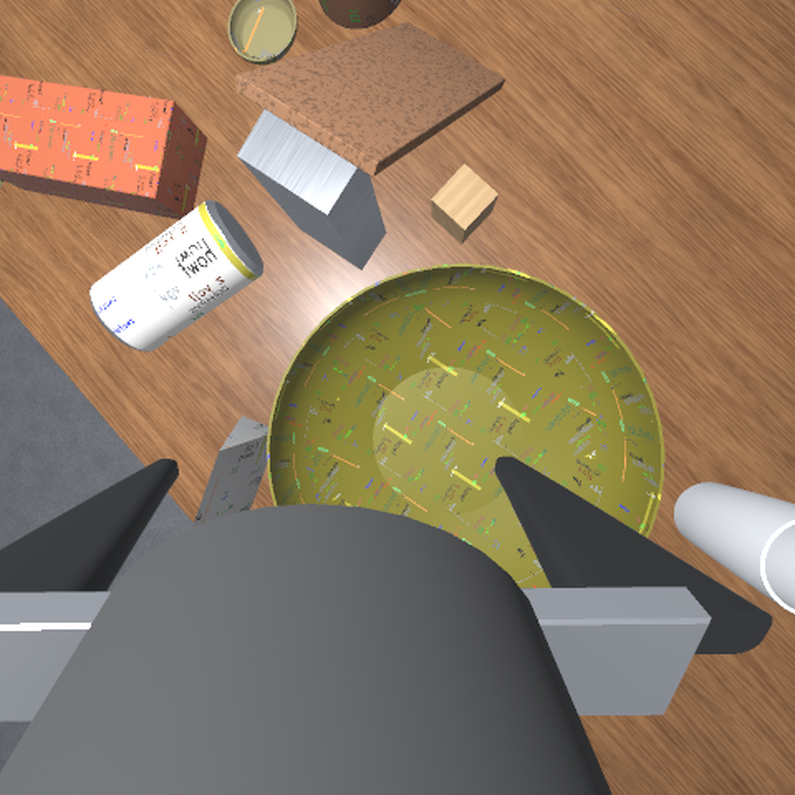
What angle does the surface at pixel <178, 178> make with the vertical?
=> around 0°
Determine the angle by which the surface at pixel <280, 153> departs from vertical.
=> around 90°
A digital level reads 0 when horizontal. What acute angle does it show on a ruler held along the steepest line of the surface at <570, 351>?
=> around 57°
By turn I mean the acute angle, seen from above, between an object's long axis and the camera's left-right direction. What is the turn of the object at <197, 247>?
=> around 31°
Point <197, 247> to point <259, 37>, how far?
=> around 201 millimeters
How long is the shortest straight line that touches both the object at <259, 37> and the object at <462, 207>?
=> around 176 millimeters
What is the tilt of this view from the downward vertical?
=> around 5°
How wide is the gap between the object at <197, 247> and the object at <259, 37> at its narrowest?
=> around 123 millimeters
